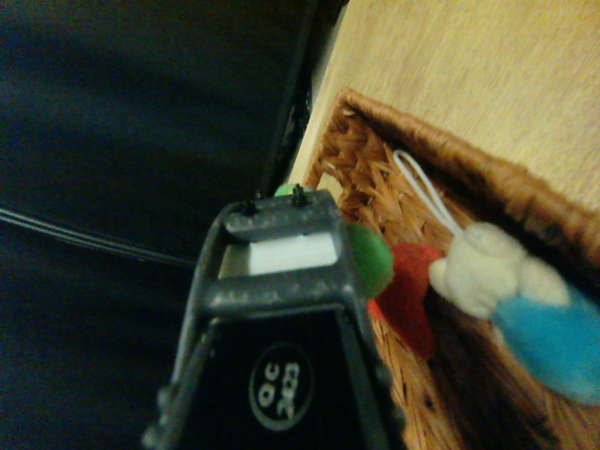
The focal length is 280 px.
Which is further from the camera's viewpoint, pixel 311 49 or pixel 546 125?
pixel 311 49

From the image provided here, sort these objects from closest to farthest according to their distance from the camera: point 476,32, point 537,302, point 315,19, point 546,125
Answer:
point 537,302 → point 546,125 → point 476,32 → point 315,19

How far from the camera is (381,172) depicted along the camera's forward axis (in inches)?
10.11

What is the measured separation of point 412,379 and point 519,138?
0.547 ft

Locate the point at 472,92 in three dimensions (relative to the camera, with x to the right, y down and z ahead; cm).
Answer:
(15.1, -8.0, 20.1)

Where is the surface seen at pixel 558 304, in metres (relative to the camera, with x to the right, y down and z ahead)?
(0.102, 0.036, 0.093)

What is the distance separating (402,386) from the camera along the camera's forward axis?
19.5cm

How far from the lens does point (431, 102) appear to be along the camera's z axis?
24.7cm

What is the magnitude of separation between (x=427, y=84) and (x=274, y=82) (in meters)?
0.452

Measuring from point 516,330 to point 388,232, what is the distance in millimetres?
136

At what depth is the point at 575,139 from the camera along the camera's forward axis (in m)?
0.128

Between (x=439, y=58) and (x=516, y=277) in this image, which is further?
(x=439, y=58)

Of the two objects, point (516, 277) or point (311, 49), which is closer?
point (516, 277)

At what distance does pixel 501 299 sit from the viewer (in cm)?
10.9

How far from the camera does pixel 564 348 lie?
89 millimetres

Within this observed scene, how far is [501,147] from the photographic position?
0.558 ft

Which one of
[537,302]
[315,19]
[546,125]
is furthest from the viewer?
[315,19]

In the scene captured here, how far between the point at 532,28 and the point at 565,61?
3.7 cm

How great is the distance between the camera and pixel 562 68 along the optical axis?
0.140 meters

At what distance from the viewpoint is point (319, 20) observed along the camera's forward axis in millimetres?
623

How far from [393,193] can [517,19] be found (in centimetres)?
14.1

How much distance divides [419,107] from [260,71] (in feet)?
1.500

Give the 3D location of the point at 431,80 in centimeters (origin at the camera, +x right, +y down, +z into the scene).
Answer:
(15.0, -11.1, 25.3)
